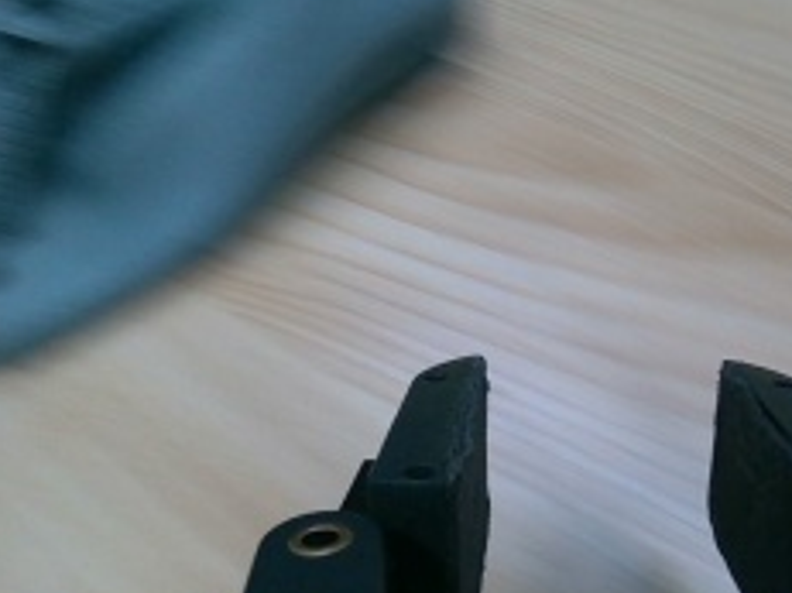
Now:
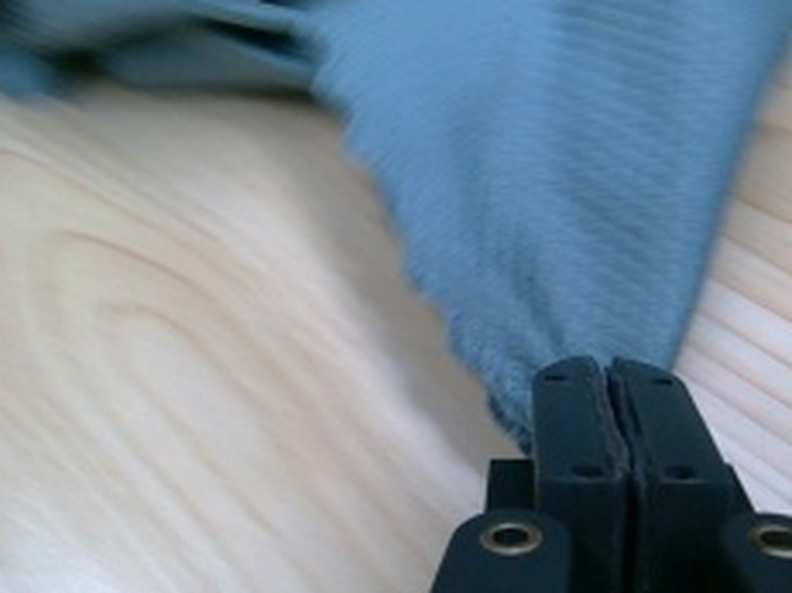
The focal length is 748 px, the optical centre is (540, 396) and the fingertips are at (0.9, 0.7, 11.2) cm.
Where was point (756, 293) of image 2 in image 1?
[414, 217]
